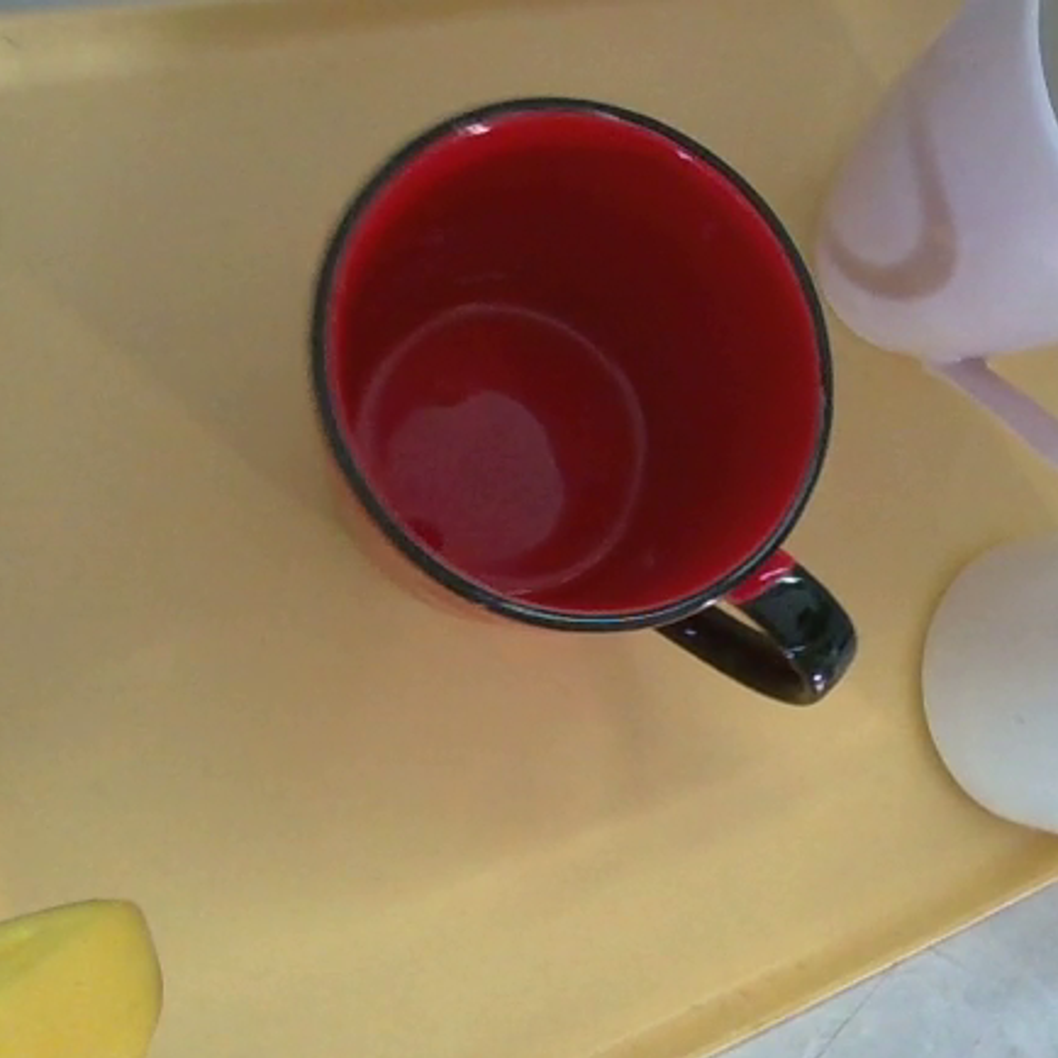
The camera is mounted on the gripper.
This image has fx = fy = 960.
(1) gripper aperture needed for the red cup at (571, 340)?
1: 5 centimetres
2: 9 centimetres
Solution: 2: 9 centimetres
(2) Give me the depth of the red cup at (571, 340).
1: 42 centimetres
2: 23 centimetres
3: 78 centimetres
4: 143 centimetres
Solution: 2: 23 centimetres
